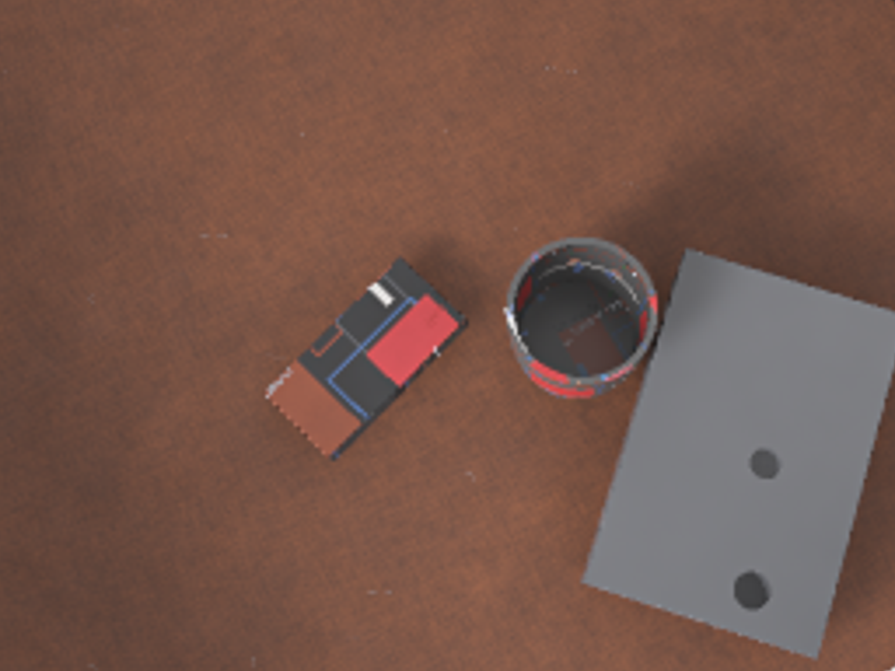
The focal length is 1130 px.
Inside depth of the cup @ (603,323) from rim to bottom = 7.6cm
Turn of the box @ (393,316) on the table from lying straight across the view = 45°
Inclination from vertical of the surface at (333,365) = 90°
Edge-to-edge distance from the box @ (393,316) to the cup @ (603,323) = 3.0cm
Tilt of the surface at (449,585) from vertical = 90°
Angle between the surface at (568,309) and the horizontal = 0°
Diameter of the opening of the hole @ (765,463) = 1.9cm
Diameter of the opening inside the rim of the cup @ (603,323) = 8.2cm
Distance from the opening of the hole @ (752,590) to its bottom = 1.7cm
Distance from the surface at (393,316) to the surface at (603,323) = 13.9cm
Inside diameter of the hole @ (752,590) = 2.2cm
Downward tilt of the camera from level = 77°
